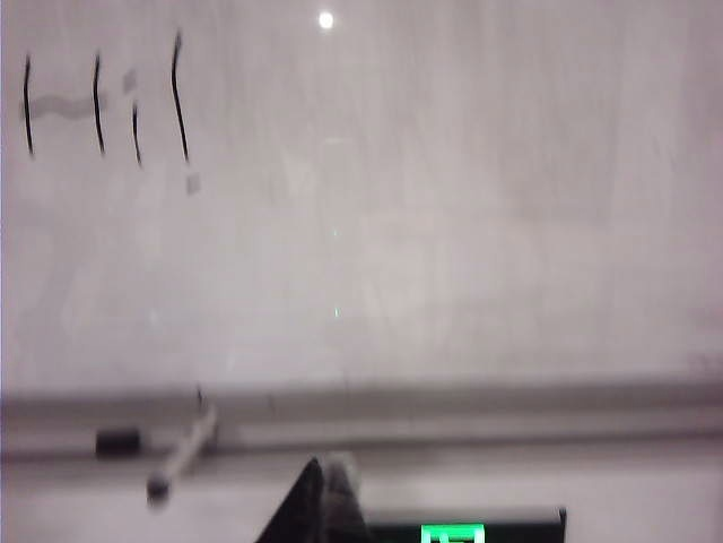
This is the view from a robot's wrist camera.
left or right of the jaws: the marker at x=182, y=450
It's left for the marker at x=182, y=450.
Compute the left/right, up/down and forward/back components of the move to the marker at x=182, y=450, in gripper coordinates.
Move 13.6 centimetres to the left, 23.9 centimetres down and 19.6 centimetres forward.
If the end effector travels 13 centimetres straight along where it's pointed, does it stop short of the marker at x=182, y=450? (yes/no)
Yes.
